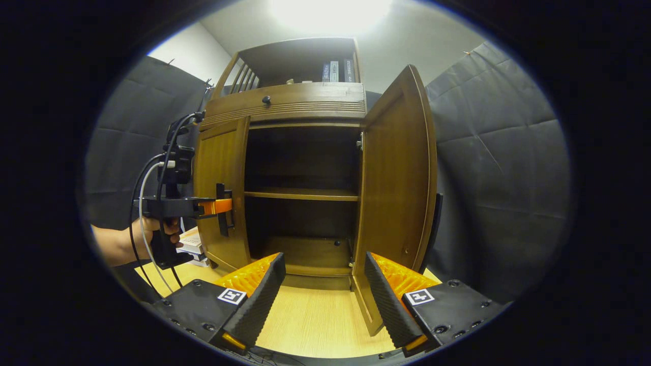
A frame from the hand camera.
The 3D distance between the point at 302,177 and the point at 258,177 comes to 20.5 cm.
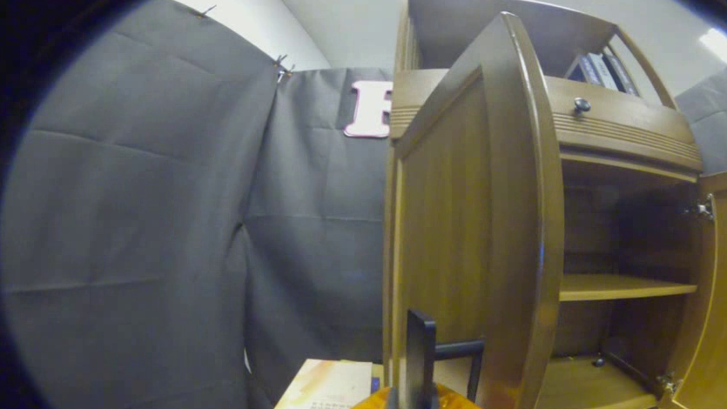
The 3D distance between the point at 386,97 and the point at 399,222 comes to 46.7 cm.
